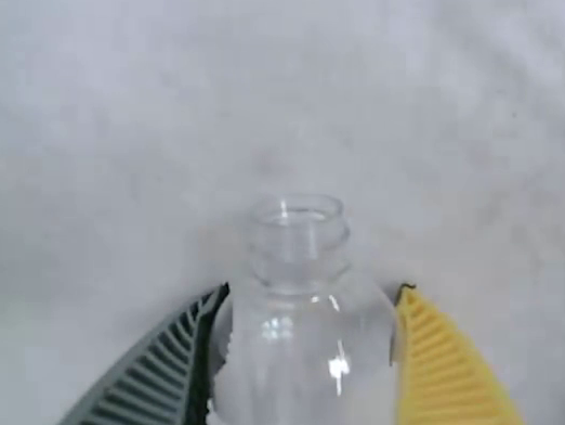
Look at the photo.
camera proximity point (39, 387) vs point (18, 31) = point (18, 31)
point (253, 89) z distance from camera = 11 cm
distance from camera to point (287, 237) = 12 cm
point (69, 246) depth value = 12 cm
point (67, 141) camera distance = 11 cm
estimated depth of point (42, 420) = 14 cm
